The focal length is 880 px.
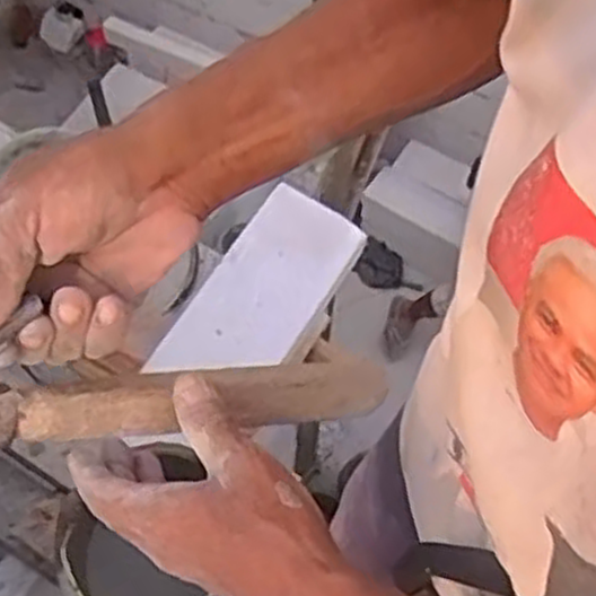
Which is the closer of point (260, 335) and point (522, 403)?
point (522, 403)

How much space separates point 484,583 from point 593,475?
183 mm

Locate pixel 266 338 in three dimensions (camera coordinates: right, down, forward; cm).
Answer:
(-5.7, 7.6, 158.1)

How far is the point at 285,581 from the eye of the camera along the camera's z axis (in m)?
0.388

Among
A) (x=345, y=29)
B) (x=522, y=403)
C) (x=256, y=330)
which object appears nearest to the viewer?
(x=522, y=403)

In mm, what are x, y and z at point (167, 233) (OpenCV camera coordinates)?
(-64, -30, 436)

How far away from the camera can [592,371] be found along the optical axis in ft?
0.923

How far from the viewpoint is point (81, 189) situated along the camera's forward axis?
405 millimetres

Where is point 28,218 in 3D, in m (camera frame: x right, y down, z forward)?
(-0.121, -0.034, 0.403)

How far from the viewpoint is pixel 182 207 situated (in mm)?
437

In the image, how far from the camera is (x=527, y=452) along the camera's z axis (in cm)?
32.1

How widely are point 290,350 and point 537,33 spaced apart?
1.349 metres

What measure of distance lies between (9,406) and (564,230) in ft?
0.924

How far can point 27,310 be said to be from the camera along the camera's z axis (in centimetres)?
41.1

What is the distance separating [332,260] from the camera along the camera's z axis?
162.0 centimetres

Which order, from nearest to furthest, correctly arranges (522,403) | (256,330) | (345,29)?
(522,403) < (345,29) < (256,330)

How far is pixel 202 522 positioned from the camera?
410mm

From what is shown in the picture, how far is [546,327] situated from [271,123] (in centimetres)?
20.6

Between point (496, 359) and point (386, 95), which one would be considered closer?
point (496, 359)

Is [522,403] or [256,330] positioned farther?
[256,330]

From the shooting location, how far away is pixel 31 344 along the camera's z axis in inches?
16.37

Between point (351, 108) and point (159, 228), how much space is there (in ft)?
0.378

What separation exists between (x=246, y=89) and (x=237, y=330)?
3.643ft
